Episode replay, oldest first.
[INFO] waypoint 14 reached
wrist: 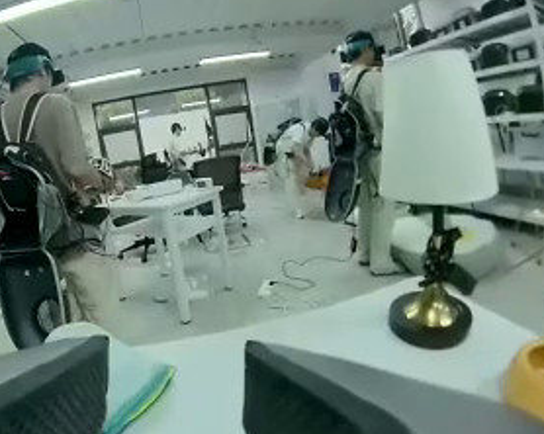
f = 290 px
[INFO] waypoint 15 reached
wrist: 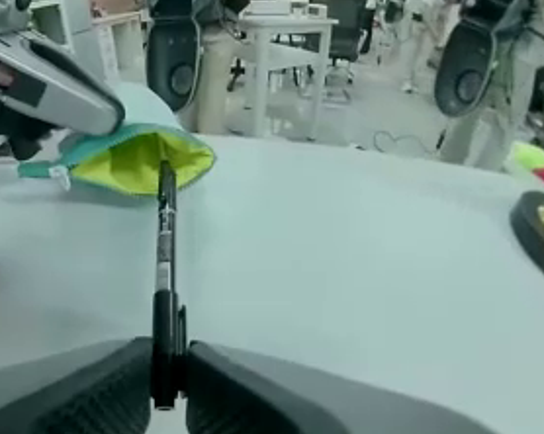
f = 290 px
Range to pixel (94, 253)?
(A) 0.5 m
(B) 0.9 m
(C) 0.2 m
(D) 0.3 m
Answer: C
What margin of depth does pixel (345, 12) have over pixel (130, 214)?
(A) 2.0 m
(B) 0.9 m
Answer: A
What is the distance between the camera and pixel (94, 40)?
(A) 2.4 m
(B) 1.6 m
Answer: A
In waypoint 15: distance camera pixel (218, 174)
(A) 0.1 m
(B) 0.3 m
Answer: B
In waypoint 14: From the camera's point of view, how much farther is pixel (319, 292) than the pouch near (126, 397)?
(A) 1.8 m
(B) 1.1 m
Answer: A
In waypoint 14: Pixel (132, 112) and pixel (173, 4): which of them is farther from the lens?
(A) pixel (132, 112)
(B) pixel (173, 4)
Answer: A
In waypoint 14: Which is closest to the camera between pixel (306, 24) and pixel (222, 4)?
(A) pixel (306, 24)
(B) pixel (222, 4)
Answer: B
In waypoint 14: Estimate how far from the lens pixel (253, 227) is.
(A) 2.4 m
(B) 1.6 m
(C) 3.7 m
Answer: C
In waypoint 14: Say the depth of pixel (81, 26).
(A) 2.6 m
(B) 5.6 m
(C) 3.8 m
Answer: A
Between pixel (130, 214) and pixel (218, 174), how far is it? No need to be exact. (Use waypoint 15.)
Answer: 0.1 m.
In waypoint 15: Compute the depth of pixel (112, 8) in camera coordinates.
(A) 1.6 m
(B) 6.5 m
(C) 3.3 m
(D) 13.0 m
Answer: C
